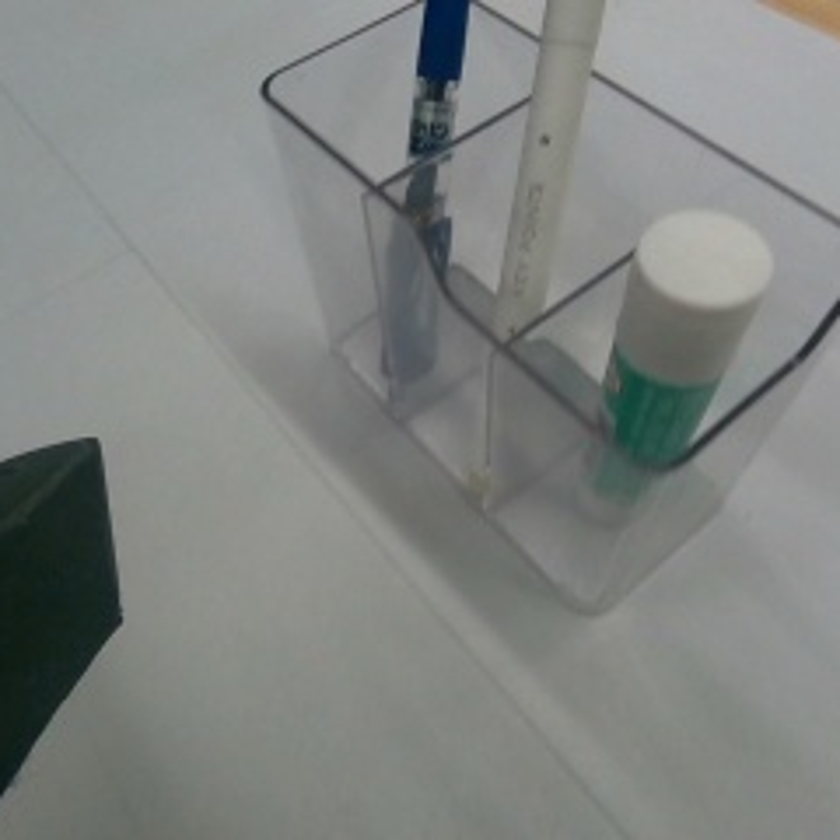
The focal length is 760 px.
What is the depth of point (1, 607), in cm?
6.9
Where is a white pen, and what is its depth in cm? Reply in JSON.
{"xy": [544, 180], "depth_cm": 17.9}
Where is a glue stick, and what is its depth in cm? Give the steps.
Position in the image: (666, 341)
Opposite edges: (589, 497), (726, 214)
Size in the image = sqrt((726 - 589)**2 + (497 - 214)**2) = 314 px
Actual size ~ 6.2 cm
Distance = focal length * actual size / size in the image = 760 * 6.2 / 314 = 15.0 cm
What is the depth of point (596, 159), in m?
0.18
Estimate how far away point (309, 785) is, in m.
0.19
